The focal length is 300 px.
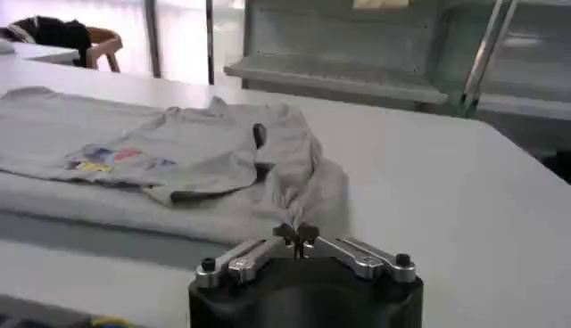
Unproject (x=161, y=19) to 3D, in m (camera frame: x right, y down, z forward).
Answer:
(-0.779, -0.922, 1.795)

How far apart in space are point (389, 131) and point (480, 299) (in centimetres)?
36.5

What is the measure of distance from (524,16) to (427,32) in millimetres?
382

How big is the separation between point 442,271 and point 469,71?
974 millimetres

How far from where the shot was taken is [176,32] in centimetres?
181.2

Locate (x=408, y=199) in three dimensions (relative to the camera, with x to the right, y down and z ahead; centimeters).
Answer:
(14.2, 3.5, 35.2)

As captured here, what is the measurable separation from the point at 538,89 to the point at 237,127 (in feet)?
5.15

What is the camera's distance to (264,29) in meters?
1.49

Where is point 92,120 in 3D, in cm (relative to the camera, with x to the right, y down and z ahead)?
(-31.0, -7.7, 46.2)

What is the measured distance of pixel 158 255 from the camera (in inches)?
9.53

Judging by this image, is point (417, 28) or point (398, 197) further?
point (417, 28)

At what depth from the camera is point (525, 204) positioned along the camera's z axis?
365 millimetres

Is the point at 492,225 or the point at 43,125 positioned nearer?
the point at 492,225

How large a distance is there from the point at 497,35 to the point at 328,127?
2.584 ft

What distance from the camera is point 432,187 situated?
38.1 cm

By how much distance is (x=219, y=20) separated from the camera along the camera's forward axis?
1.63 m

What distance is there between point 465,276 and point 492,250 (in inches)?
2.35

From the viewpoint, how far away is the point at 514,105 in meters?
1.13

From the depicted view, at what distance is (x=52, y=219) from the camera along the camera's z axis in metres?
0.27

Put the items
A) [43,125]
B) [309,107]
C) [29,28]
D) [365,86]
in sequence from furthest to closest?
1. [29,28]
2. [365,86]
3. [309,107]
4. [43,125]

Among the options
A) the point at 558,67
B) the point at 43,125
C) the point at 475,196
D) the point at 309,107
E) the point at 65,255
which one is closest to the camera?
the point at 65,255

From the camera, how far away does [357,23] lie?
1.40 m
